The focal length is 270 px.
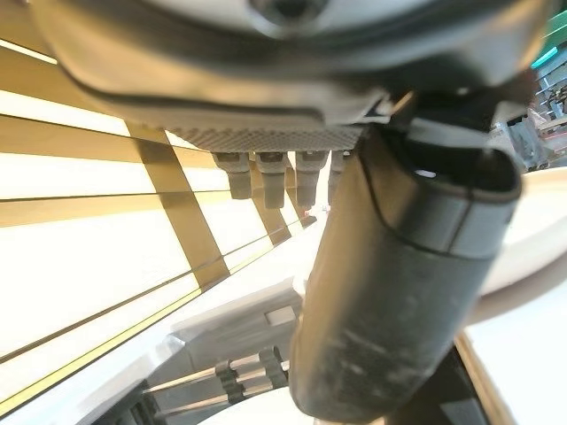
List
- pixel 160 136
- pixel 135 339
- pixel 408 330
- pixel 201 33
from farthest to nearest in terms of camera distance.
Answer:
pixel 160 136 → pixel 135 339 → pixel 408 330 → pixel 201 33

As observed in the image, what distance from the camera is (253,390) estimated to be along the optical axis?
0.947 ft

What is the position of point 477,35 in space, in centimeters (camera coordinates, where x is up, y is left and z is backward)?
(2.9, -2.8, -4.1)

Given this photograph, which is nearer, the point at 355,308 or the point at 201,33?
the point at 201,33

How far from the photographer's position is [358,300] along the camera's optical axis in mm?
68

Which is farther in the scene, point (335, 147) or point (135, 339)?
point (135, 339)

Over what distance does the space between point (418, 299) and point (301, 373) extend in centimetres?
5.3

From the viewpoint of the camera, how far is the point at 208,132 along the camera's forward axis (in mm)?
74

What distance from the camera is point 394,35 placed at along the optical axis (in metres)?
0.043

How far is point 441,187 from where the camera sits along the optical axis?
0.049 m

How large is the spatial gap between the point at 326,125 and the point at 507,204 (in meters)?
0.039

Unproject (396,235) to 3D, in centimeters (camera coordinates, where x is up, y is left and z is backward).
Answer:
(-0.2, -2.1, -5.7)

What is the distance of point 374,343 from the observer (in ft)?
0.232

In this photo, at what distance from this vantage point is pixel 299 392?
99mm

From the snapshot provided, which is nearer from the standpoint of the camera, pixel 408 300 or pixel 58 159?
pixel 408 300

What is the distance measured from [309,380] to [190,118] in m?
0.087

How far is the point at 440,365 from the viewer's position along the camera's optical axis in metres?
0.102

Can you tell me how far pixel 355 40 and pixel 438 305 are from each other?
0.185ft

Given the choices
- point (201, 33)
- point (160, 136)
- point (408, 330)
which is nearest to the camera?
point (201, 33)

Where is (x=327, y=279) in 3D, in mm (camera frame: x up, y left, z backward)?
(-15, -9, -72)

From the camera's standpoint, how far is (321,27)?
0.043m

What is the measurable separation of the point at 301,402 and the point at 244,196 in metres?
0.095

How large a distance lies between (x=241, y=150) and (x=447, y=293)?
7.3 centimetres
